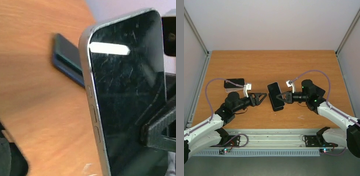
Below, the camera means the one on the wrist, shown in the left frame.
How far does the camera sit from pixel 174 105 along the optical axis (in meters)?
0.172

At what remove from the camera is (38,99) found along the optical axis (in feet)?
1.240

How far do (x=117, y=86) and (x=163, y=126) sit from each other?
56 millimetres

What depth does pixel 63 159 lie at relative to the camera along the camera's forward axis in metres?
0.366

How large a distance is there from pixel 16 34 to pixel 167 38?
0.283 meters

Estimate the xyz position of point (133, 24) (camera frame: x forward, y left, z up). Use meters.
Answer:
(0.131, -0.027, 0.037)

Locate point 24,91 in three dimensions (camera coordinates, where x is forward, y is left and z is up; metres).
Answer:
(0.360, 0.100, -0.005)

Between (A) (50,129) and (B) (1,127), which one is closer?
(B) (1,127)

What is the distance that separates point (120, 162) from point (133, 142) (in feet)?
0.052

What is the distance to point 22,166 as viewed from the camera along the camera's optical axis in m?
0.302

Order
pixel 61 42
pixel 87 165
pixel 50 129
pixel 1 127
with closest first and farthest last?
pixel 1 127
pixel 50 129
pixel 87 165
pixel 61 42

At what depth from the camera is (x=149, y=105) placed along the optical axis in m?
0.161

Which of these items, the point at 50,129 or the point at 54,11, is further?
the point at 54,11

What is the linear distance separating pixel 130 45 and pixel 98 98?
0.124ft

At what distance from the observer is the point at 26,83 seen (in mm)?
372

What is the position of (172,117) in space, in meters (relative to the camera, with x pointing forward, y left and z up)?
(0.167, -0.062, -0.021)

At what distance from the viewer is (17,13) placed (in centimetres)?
43.2

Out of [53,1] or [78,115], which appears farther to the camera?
[53,1]

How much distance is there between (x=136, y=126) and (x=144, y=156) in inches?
1.18

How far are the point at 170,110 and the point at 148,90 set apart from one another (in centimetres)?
2.6

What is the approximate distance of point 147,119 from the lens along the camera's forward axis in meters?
0.162

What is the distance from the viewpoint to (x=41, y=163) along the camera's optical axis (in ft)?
1.083

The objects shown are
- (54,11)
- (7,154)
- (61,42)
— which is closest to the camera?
(7,154)
